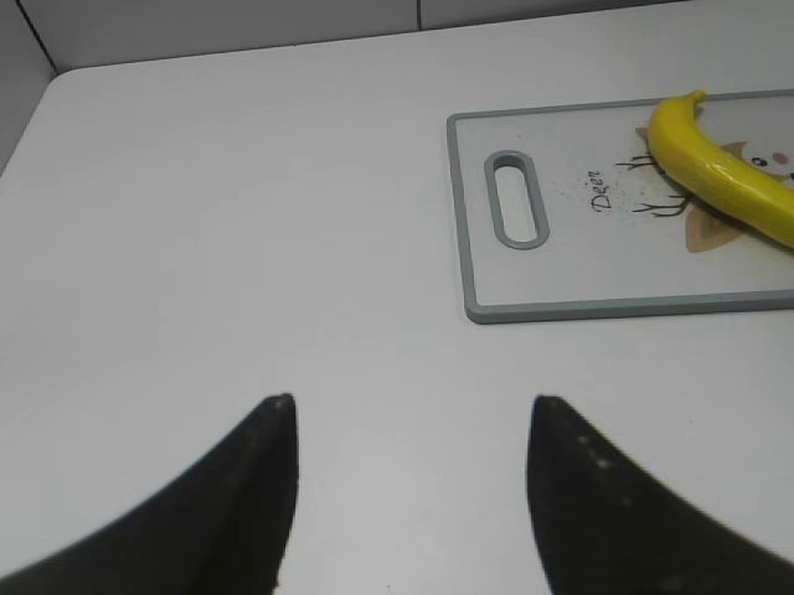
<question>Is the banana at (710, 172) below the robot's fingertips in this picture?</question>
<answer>No</answer>
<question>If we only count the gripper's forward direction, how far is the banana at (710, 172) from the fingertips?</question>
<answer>Approximately 34 cm</answer>
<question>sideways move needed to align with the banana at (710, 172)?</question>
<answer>22 cm right</answer>
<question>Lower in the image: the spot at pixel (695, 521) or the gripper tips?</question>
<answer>The spot at pixel (695, 521)</answer>
